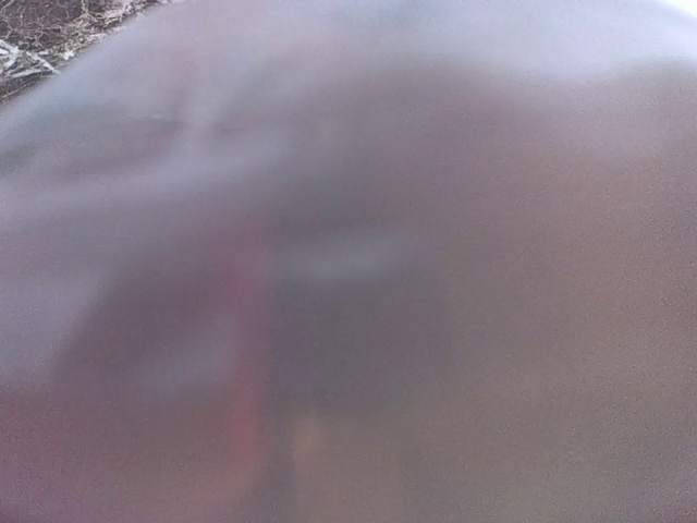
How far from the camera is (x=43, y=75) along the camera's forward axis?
0.16 meters

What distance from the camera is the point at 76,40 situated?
179 mm
